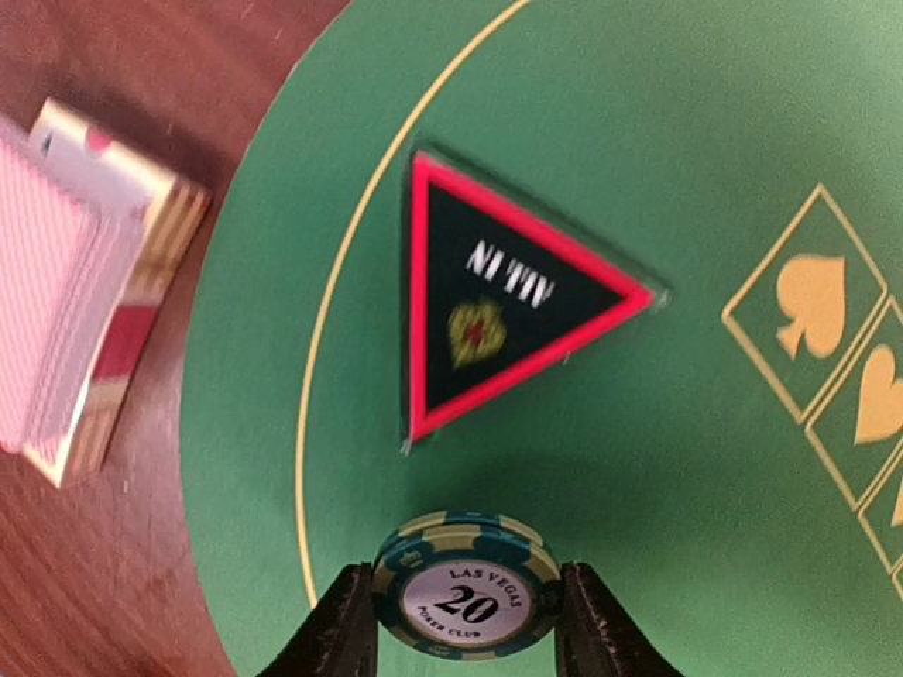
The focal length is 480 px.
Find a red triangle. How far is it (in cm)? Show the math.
Pixel: (431, 172)
Opposite edges: (409, 296), (653, 299)
Apparent span = √((653 - 409)² + (299 - 296)²) = 244 px
Actual span ≈ 5.3 cm
Depth = focal length · actual span / apparent span = 480 · 5.3 / 244 = 10.4 cm
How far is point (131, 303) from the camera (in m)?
0.100
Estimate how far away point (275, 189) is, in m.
0.110
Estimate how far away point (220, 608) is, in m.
0.114
